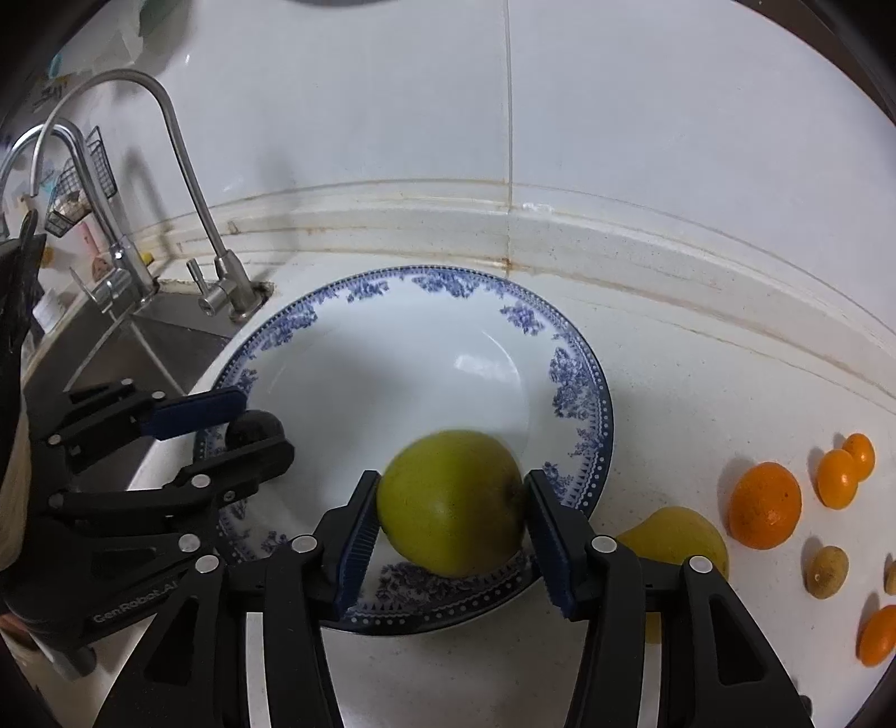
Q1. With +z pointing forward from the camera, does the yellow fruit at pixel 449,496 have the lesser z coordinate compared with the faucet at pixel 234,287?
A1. yes

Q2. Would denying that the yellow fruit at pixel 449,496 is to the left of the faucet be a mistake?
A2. no

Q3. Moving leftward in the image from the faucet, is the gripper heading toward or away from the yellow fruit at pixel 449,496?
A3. away from

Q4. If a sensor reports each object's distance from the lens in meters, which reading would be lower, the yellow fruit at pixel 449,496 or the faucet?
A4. the yellow fruit

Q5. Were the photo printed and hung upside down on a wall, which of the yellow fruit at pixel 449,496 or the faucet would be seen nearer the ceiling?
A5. the yellow fruit

